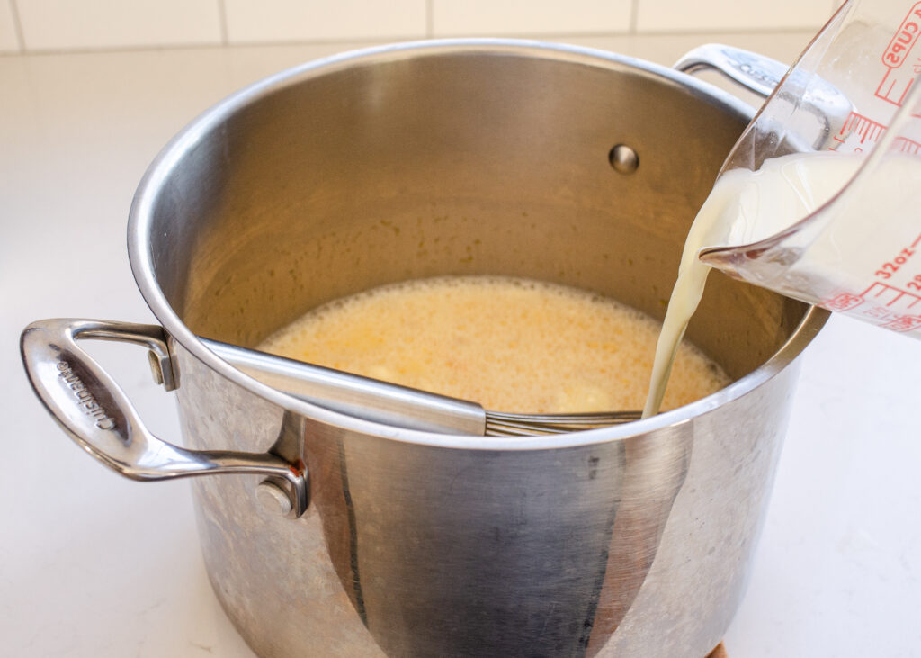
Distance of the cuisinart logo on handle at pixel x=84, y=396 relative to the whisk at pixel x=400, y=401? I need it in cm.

roughly 12.1 cm

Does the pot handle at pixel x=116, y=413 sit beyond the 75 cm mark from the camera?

no

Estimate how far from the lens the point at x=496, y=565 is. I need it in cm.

roughly 48.6 cm

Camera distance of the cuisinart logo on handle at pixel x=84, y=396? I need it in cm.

roughly 49.1 cm

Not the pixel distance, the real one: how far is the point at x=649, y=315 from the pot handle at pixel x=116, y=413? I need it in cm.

roughly 33.9 cm

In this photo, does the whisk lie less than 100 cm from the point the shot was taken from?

yes

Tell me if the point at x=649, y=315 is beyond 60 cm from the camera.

yes

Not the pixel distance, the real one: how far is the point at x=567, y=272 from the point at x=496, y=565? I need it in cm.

roughly 30.0 cm

